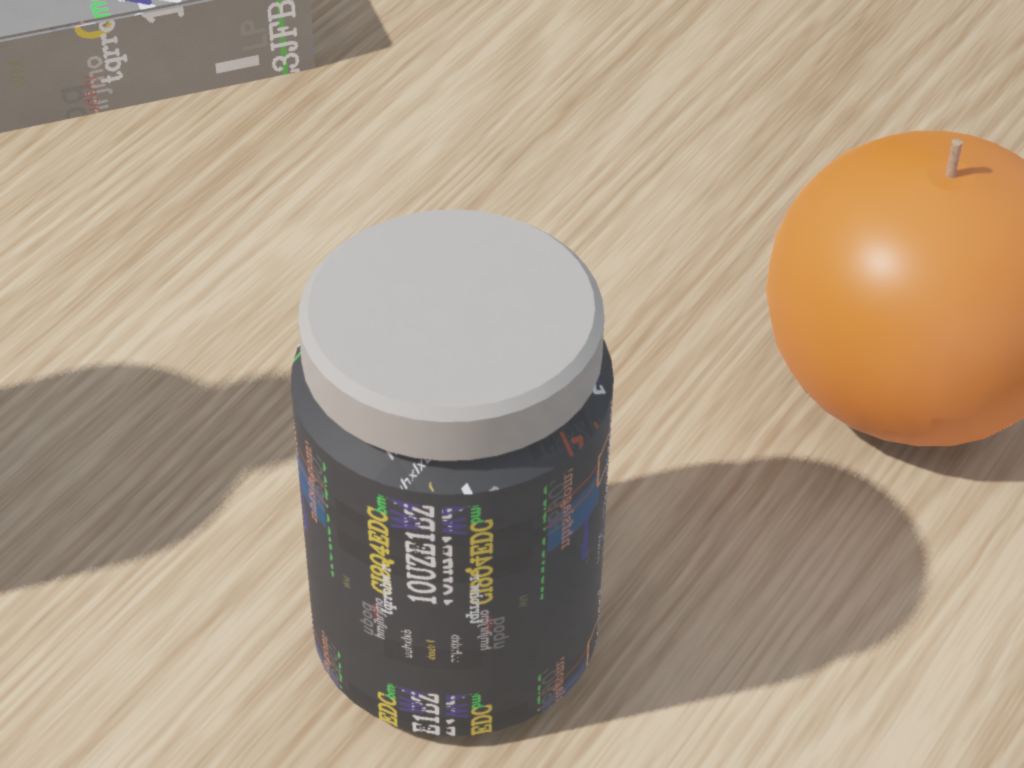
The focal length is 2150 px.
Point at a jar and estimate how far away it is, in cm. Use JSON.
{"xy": [453, 468], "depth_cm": 42.5}
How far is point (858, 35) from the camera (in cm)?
67.8
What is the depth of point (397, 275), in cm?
43.9
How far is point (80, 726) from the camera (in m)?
0.491
